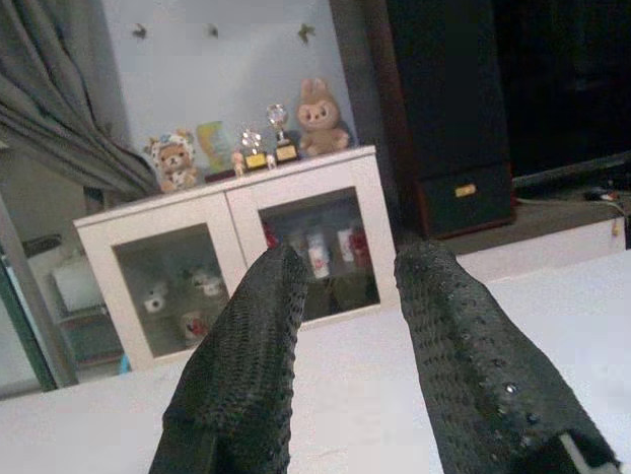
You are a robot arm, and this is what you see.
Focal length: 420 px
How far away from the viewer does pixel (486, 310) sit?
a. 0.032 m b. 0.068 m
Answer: b
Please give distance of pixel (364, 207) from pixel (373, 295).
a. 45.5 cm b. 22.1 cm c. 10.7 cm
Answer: b
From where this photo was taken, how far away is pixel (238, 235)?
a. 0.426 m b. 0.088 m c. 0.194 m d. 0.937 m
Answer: d
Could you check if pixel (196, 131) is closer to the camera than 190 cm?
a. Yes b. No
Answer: a
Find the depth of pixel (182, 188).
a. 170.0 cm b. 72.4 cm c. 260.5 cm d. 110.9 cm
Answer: d
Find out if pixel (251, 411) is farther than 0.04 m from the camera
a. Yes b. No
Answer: a
